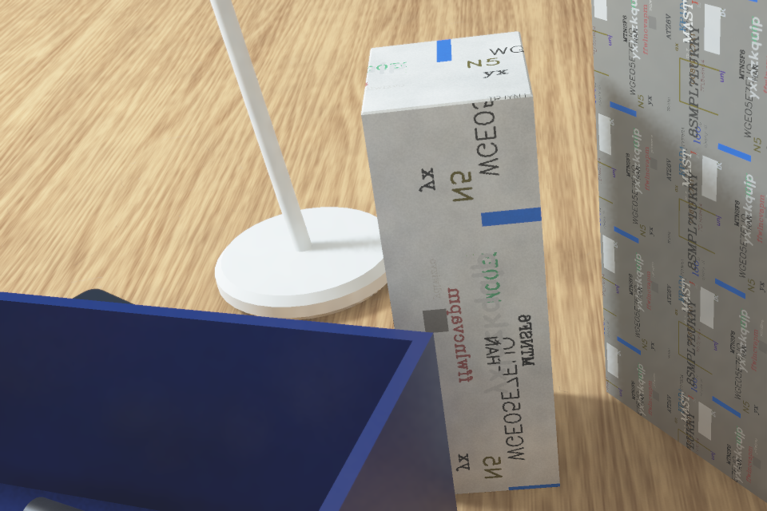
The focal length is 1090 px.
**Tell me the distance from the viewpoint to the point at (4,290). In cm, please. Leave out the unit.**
74.1

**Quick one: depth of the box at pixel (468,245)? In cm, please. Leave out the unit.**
44.2

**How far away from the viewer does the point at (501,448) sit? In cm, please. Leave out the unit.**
49.5

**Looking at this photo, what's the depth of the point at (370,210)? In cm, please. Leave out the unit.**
77.0

